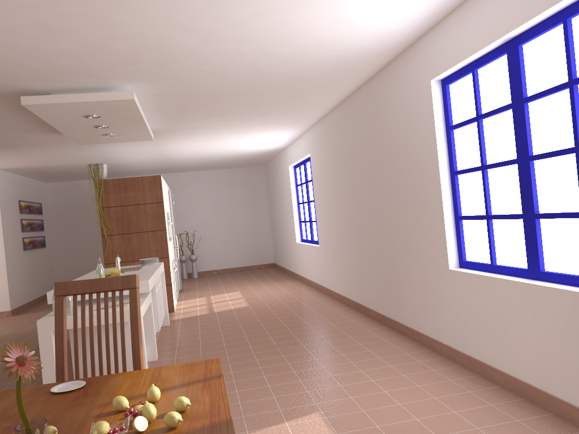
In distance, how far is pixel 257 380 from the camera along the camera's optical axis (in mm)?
3836

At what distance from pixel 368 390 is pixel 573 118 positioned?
2.09 m

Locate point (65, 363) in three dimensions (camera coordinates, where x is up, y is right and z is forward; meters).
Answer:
(-0.58, -0.88, 1.98)

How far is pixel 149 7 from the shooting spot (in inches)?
113

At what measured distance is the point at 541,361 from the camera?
2.85 meters

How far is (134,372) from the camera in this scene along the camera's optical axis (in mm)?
1774

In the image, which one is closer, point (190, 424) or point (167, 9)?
point (190, 424)

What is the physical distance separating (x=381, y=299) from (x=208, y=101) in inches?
108

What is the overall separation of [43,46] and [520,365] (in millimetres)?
3639

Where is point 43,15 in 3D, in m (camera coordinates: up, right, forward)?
(1.14, -1.39, 2.83)

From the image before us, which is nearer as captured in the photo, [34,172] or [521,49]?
[521,49]

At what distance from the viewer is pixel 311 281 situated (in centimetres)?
843

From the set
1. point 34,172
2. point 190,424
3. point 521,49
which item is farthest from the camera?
point 34,172

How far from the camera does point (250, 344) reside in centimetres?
494

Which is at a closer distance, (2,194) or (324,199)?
(324,199)

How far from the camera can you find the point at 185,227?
11.9 m

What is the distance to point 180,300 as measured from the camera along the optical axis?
829 cm

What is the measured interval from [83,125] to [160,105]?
81 cm

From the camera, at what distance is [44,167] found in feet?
29.0

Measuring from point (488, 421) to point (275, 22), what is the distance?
107 inches

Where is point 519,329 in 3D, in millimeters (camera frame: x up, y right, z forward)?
(-679, 1384, 3020)

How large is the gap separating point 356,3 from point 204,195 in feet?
30.5

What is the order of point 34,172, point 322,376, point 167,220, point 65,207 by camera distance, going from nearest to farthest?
point 322,376
point 167,220
point 34,172
point 65,207
